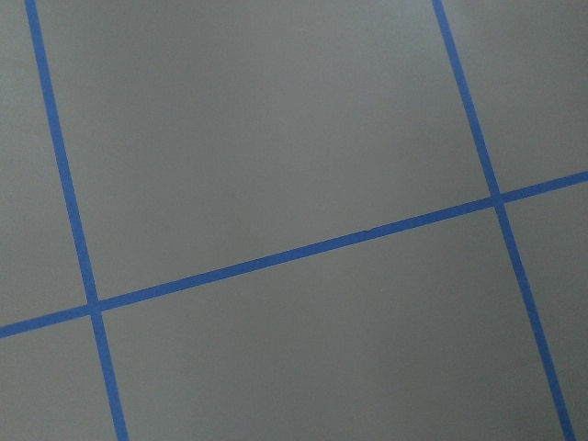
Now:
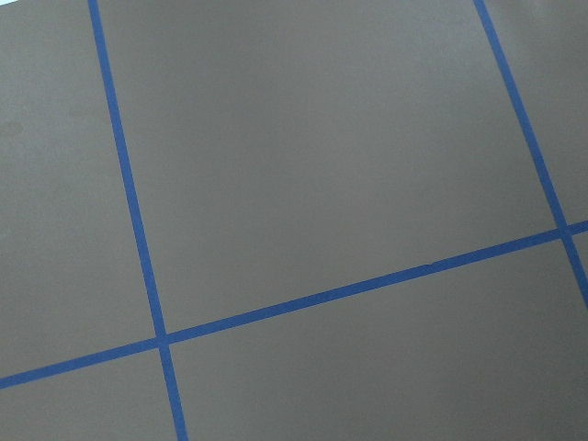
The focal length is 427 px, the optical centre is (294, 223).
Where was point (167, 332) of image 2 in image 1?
[99, 298]
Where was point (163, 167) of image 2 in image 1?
[95, 127]
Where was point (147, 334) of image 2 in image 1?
[78, 302]
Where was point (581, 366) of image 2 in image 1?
[508, 328]
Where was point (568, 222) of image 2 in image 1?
[501, 191]
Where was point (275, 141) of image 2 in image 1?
[215, 102]
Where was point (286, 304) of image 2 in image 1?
[224, 270]
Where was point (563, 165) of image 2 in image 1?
[499, 136]
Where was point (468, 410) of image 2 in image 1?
[401, 371]
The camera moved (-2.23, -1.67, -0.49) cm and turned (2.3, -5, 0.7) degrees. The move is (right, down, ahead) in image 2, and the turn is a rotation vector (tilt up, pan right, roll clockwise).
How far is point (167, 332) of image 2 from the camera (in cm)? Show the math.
Match in image 1: (99, 298)
Lens distortion: small
With the camera's turn undone = (99, 298) rotated by (-2.3, 5, -0.7) degrees = (142, 315)
Disparity in x = 142 - 167 = -25 px
Pixels from centre = 142 - 294 = -152 px
Depth = (focal length × move right - pixels from centre × move ahead) / disparity = (427 × (-2.23) - (-152) × (-0.49)) / (-25) = (-952.21 - 74.48) / (-25) = -1026.69 / (-25) = 41.1 cm
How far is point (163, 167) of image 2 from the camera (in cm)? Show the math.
Match in image 1: (95, 127)
Lens distortion: small
With the camera's turn undone = (95, 127) rotated by (-2.3, 5, -0.7) degrees = (139, 150)
Disparity in x = 139 - 163 = -24 px
Pixels from centre = 139 - 294 = -155 px
Depth = (focal length × move right - pixels from centre × move ahead) / disparity = (427 × (-2.23) - (-155) × (-0.49)) / (-24) = (-952.21 - 75.95) / (-24) = -1028.16 / (-24) = 42.8 cm
